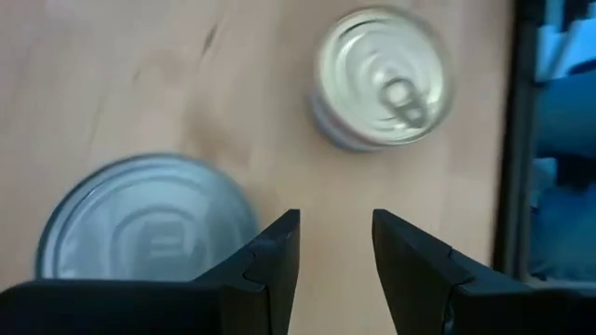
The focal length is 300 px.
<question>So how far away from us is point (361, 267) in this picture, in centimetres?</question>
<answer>Depth: 19.9 cm.</answer>
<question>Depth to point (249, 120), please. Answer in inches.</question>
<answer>About 7.7 in.</answer>
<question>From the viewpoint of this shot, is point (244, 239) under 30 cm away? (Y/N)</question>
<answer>Y</answer>
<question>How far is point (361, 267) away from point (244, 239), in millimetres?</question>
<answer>It's about 79 mm.</answer>
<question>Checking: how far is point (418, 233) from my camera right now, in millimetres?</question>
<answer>Depth: 83 mm.</answer>
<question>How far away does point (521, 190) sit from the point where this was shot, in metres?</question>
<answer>The camera is 0.228 m from point (521, 190).</answer>
